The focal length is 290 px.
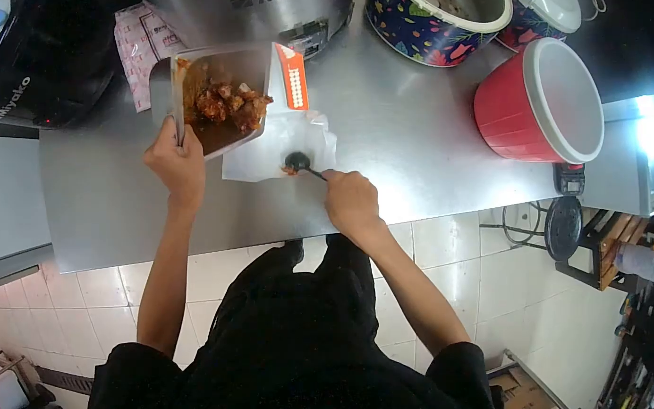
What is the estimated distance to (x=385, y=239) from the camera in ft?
1.179

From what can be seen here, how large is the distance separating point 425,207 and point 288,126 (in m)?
0.314

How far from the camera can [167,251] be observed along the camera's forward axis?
321mm

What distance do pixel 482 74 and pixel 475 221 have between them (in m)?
0.981

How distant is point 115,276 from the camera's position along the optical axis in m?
1.266

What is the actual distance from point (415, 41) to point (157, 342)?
643 mm

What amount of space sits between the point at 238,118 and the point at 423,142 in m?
0.368

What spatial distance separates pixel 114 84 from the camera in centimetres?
47.7

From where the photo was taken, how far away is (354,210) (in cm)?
36.3

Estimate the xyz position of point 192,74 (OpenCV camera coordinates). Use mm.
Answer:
(-199, -211, 389)

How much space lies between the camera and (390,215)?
0.584 m

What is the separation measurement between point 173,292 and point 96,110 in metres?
0.488

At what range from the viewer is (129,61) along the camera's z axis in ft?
1.543

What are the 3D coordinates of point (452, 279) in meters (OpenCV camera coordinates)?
(0.674, 0.367, 1.399)

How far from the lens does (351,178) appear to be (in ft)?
1.259

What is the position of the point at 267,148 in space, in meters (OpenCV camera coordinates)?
(-0.106, -0.104, 0.523)

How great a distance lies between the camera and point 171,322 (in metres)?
0.332
